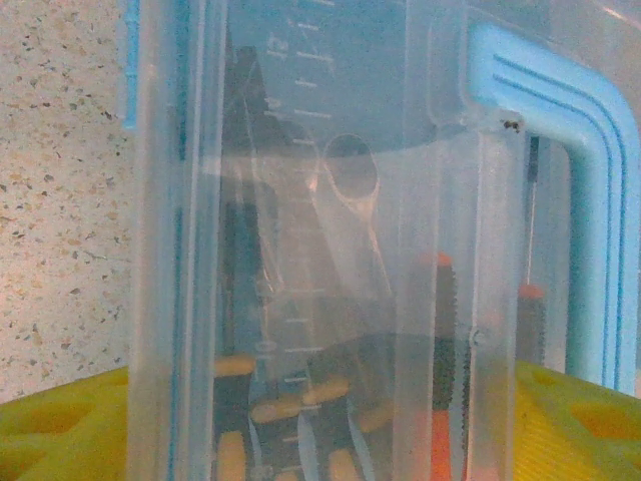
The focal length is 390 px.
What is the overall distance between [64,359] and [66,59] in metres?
0.12

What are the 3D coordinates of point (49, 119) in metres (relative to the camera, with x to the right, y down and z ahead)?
(-0.111, -0.049, 0.158)

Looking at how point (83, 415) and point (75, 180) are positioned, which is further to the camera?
point (75, 180)

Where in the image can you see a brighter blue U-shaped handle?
(571, 150)

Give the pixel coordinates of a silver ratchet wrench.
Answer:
(351, 191)

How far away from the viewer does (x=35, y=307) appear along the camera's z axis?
0.16 meters

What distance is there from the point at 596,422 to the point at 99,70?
200mm

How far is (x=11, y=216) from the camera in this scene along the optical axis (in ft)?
0.51

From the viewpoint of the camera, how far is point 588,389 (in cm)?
7.4

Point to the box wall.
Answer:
(301, 150)

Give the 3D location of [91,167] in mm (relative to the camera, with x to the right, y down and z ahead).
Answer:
(-96, -30, 163)

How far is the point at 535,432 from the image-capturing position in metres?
0.07

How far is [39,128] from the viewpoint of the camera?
157 millimetres

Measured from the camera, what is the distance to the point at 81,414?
0.07m

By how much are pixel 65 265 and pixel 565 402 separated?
0.18m

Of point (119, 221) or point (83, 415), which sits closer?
point (83, 415)

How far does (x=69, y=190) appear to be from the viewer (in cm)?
16.1

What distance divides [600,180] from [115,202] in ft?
0.56

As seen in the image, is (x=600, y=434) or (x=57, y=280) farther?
(x=57, y=280)

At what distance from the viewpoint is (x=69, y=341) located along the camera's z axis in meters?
0.16
